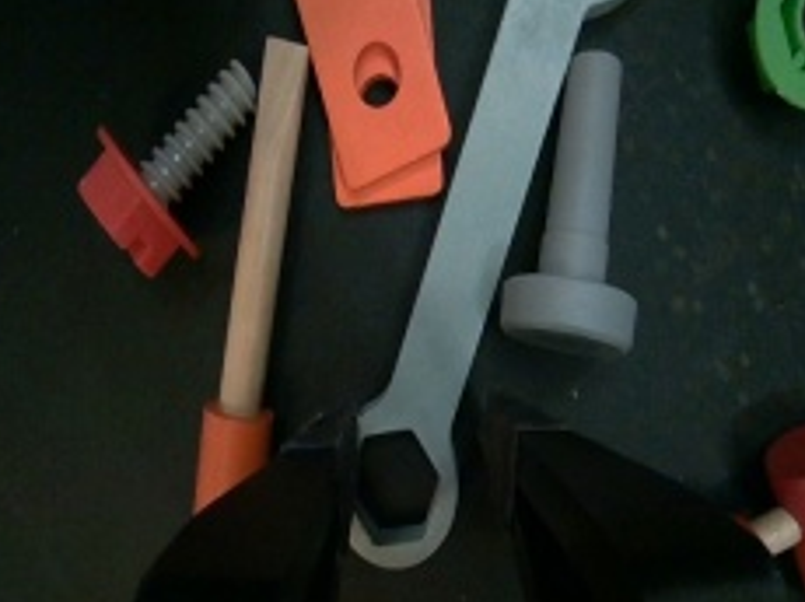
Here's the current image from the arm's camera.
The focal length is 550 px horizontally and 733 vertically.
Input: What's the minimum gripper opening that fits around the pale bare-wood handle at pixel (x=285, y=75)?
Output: 1.1 centimetres wide.
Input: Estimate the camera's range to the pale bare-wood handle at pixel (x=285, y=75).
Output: 14.3 centimetres or so.
